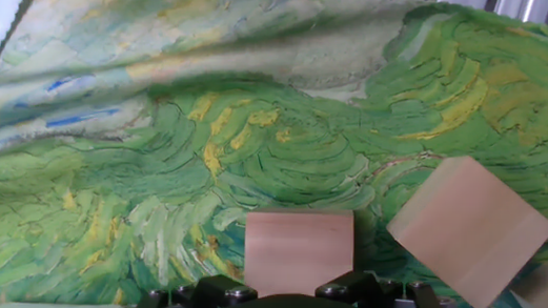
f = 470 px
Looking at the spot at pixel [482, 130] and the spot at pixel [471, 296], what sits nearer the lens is the spot at pixel [471, 296].
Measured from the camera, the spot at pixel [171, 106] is thirty-three centimetres away.
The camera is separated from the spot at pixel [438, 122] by thirty-one centimetres.
